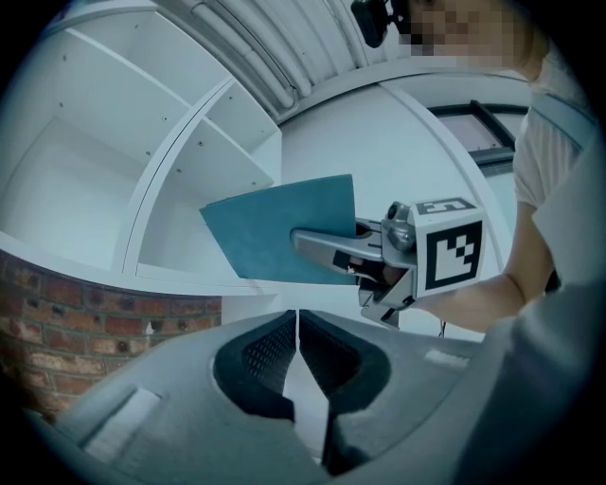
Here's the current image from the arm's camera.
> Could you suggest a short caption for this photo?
Placing a teal item with a hand-held gripper
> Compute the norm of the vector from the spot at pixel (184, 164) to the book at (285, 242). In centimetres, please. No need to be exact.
38 cm.
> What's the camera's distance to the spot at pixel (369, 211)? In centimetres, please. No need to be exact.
61 cm.
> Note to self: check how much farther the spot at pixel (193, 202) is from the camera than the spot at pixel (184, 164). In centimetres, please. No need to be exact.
10 cm.
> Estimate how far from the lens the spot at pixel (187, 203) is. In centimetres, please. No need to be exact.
37 cm.
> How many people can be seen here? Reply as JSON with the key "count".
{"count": 1}
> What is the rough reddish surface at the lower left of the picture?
A brick wall
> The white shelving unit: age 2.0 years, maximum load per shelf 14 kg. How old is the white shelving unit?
The white shelving unit is 2.0 years old.
